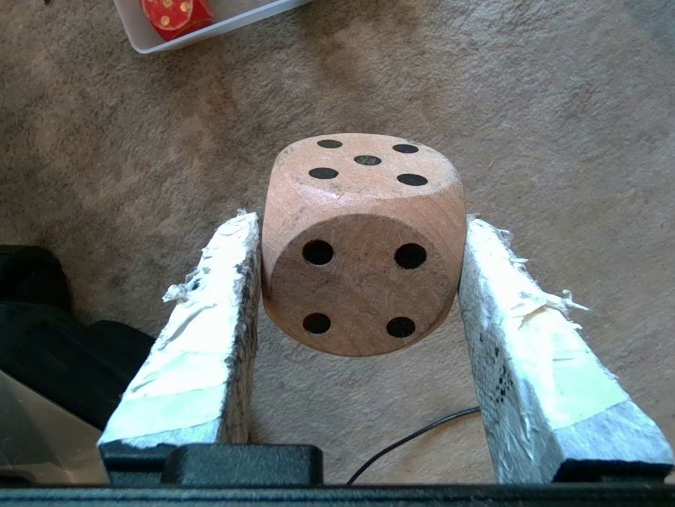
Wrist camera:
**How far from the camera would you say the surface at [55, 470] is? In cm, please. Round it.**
~30 centimetres

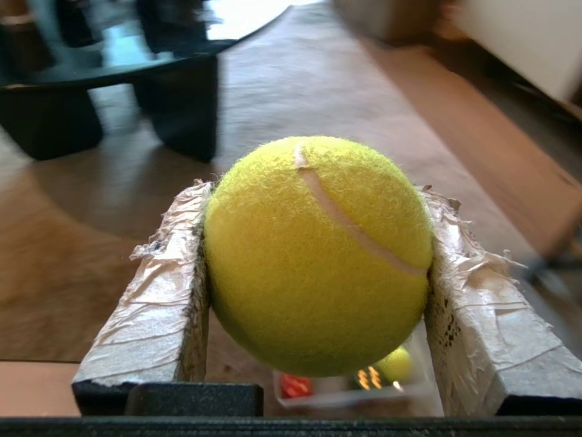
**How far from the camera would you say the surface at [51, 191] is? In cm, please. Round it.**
~105 centimetres

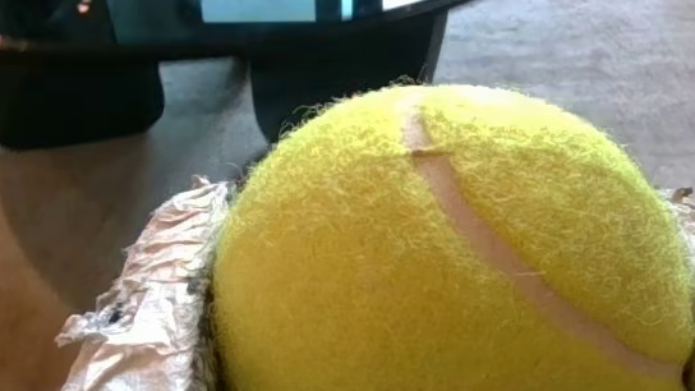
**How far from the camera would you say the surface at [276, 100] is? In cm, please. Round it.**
~107 centimetres

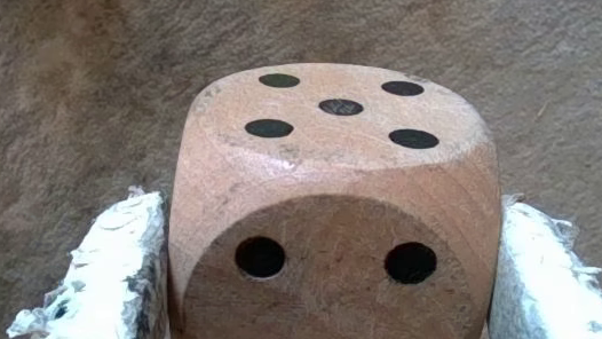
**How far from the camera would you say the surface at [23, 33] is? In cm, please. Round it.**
~48 centimetres

